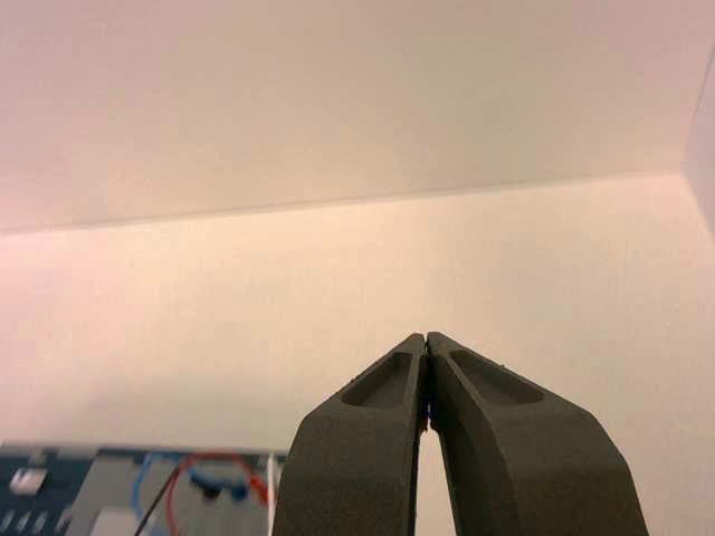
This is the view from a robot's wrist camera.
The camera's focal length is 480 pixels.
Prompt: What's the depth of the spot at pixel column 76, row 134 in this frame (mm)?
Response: 605 mm.

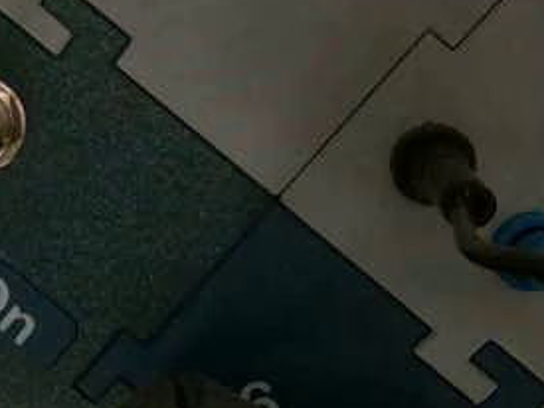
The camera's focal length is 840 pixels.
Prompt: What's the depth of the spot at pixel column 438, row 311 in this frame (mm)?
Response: 153 mm.

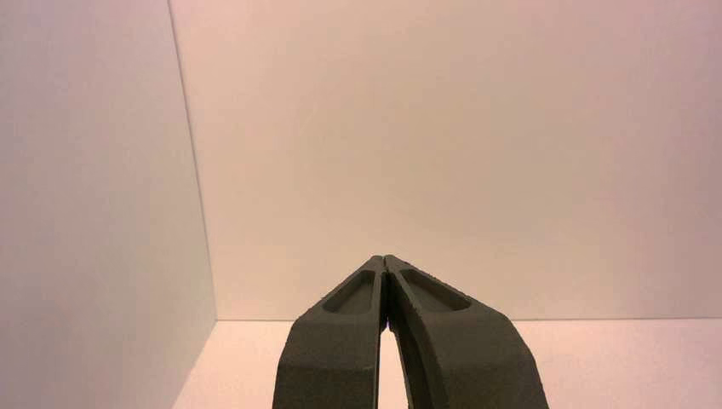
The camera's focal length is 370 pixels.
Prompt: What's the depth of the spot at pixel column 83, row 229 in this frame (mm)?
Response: 309 mm.

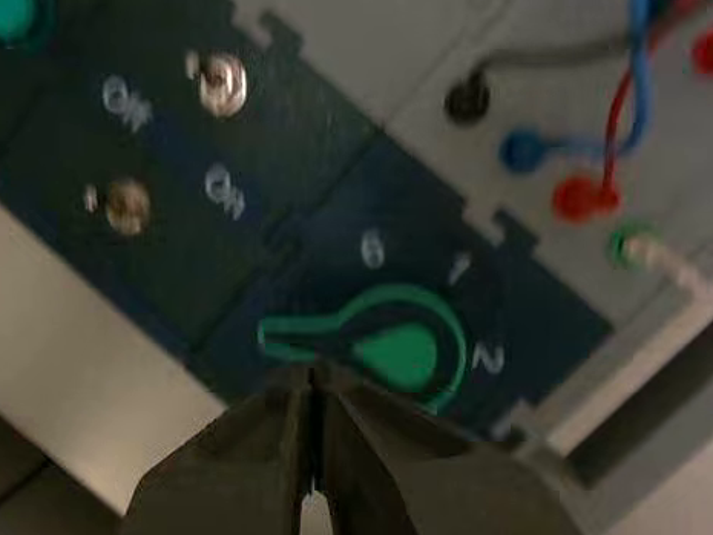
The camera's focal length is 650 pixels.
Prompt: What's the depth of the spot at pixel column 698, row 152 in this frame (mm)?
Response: 206 mm.

